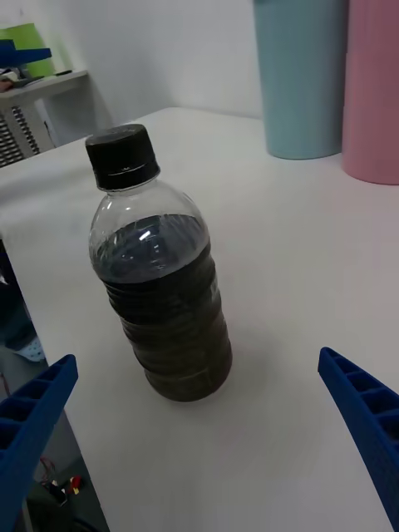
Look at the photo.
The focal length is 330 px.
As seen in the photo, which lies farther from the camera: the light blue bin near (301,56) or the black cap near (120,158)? The light blue bin.
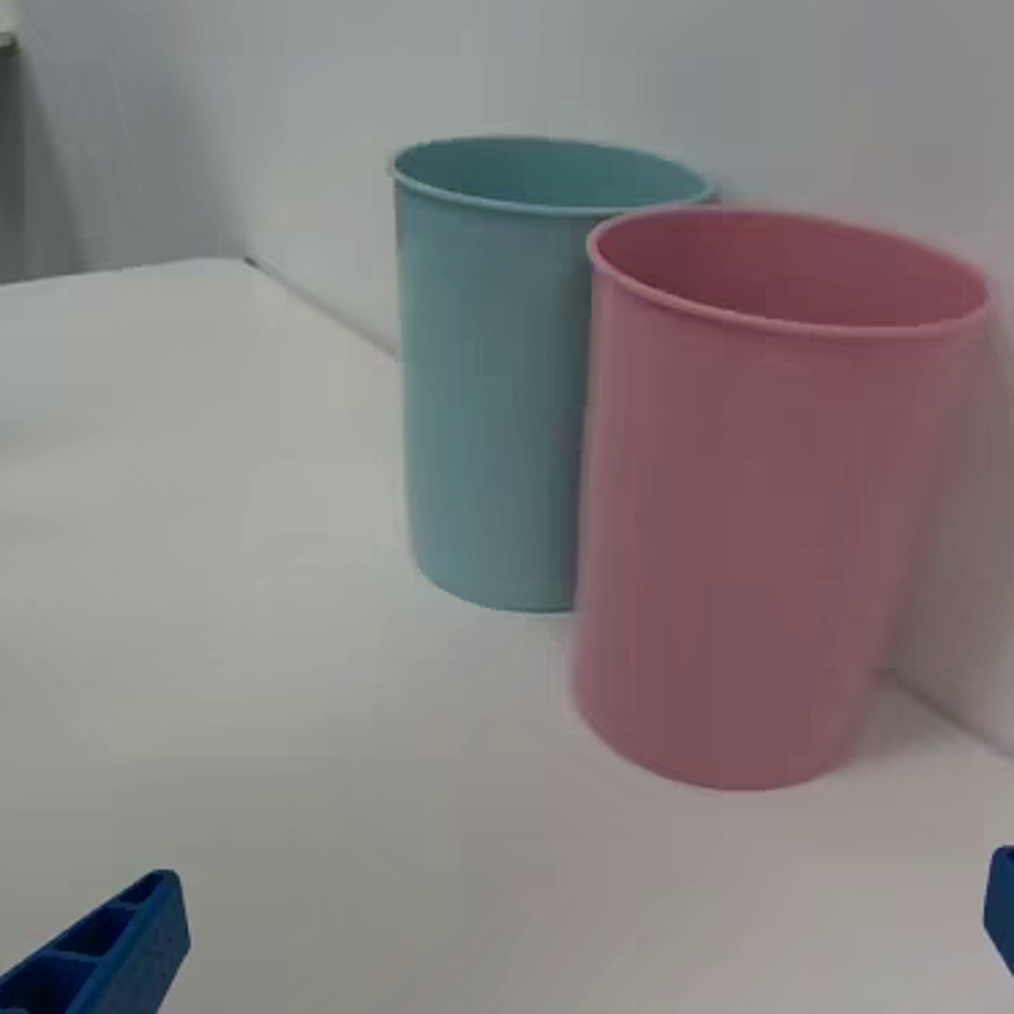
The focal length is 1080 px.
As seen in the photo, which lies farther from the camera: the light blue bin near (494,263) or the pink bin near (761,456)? The light blue bin.
